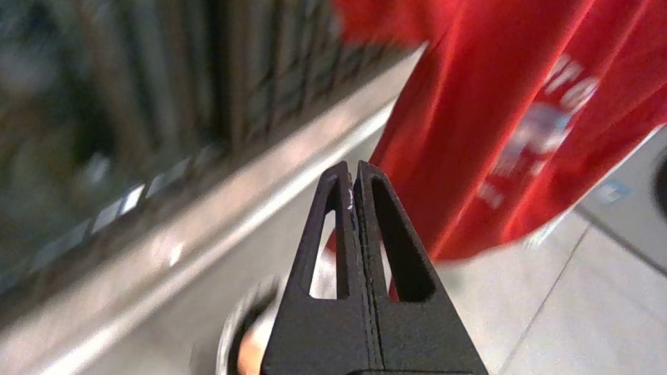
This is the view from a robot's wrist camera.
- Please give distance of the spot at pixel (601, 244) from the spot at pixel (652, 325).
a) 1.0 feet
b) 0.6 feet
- a
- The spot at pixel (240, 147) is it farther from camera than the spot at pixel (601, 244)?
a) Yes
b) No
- b
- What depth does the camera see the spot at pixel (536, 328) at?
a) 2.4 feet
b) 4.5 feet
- b
